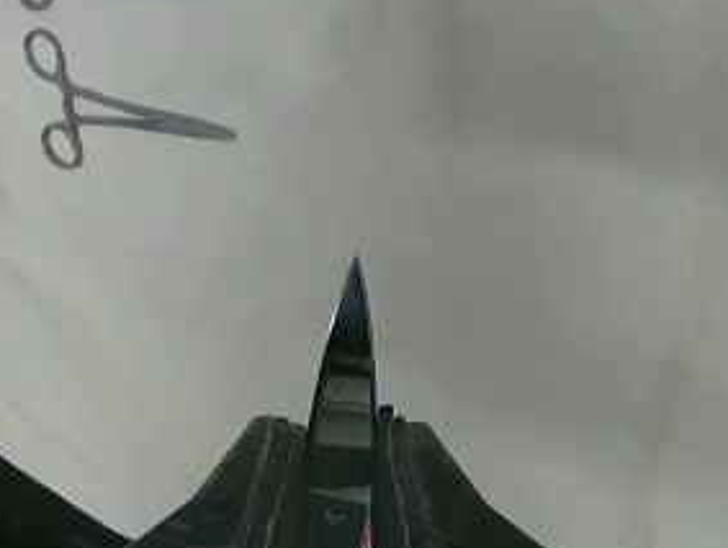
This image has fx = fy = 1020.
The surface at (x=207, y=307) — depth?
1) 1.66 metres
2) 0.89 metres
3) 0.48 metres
3
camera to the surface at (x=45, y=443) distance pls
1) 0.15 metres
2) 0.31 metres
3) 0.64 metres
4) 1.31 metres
3
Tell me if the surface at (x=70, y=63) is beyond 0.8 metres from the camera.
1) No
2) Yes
1
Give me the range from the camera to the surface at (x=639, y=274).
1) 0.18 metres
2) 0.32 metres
2
